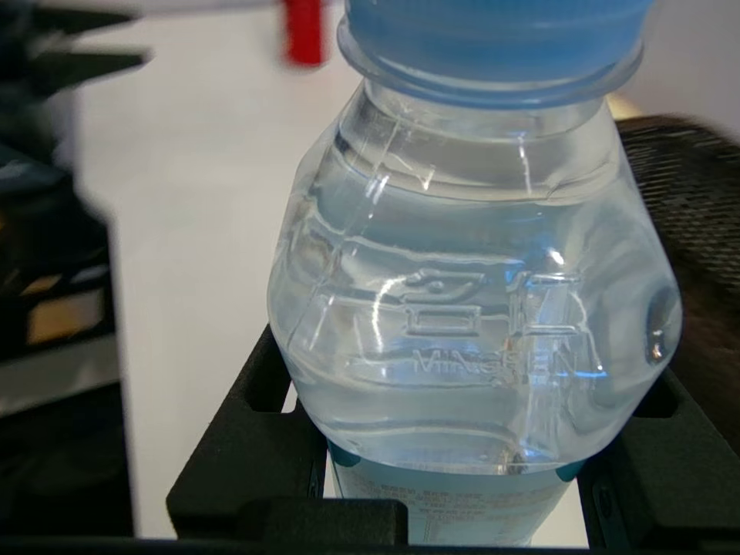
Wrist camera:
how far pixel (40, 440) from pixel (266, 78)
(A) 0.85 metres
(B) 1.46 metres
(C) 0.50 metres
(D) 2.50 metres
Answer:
(C) 0.50 metres
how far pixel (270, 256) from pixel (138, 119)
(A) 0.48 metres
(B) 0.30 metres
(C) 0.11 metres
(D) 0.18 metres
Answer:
(B) 0.30 metres
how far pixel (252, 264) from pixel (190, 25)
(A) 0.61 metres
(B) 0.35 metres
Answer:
(A) 0.61 metres
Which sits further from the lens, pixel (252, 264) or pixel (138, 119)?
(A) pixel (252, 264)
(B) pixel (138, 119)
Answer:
(B) pixel (138, 119)
